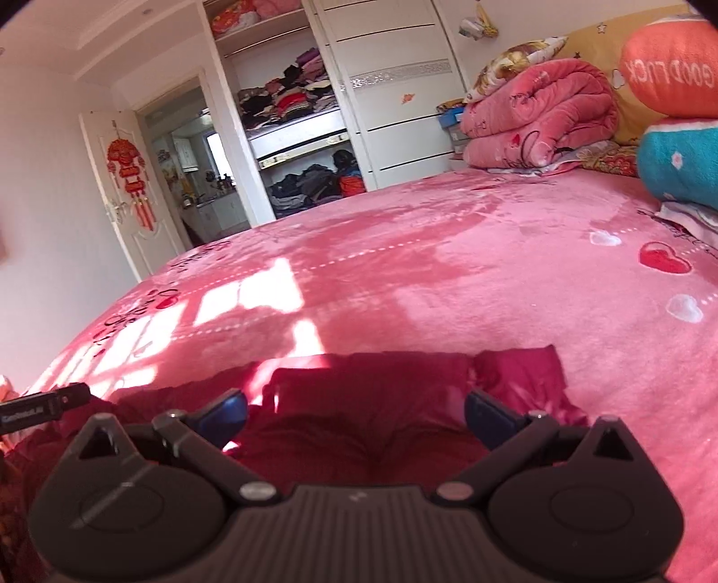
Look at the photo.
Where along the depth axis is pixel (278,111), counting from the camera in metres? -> 2.02
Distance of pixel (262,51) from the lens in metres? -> 1.95
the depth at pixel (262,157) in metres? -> 2.09
